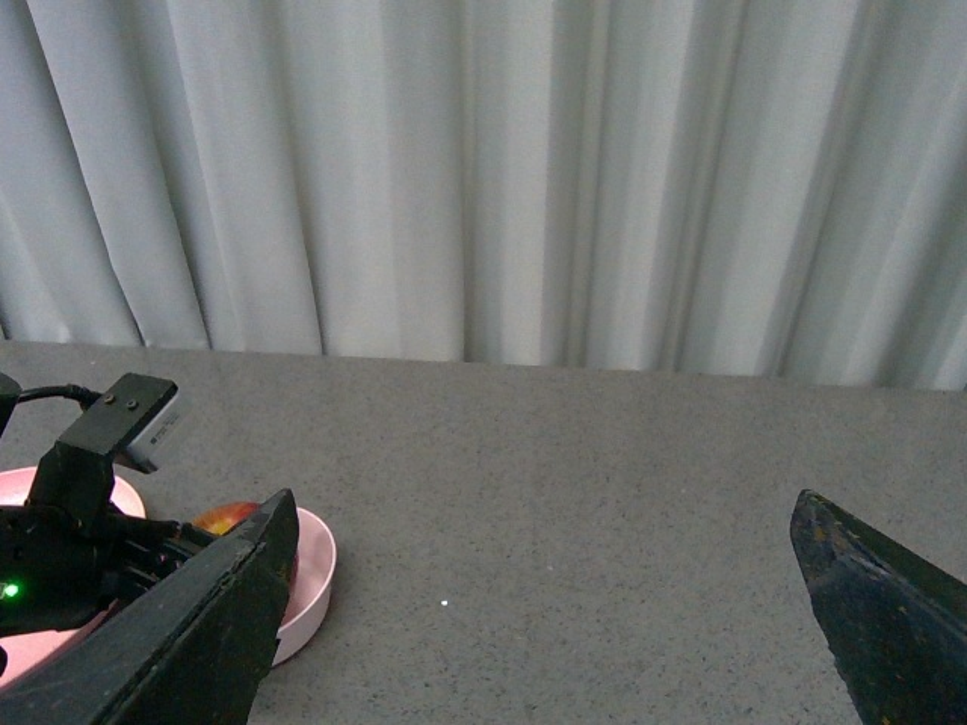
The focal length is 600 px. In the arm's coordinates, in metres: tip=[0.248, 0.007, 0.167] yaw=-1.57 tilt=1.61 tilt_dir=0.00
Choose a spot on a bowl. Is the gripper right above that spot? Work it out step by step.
Bowl: at (312, 573)
Where the gripper would land: below the image
Offset right in the image: about -0.137 m
Offset up in the image: about 0.236 m
Image right, in the arm's axes = (cos(yaw), sin(yaw)) = (cos(-1.57), sin(-1.57)) = (0.001, -1.000)
Image up, in the arm's axes = (-sin(yaw), cos(yaw)) = (1.000, 0.001)
Move = offset right * image right + offset up * image up = -0.137 * (0.001, -1.000) + 0.236 * (1.000, 0.001) = (0.236, 0.137) m
New position = tip + move = (0.248, 0.007) + (0.236, 0.137) = (0.484, 0.144) m
Distance to move = sqrt(0.236^2 + 0.137^2) = 0.273 m
Lined up (within 0.02 m)? 0.273 >= 0.02, so no
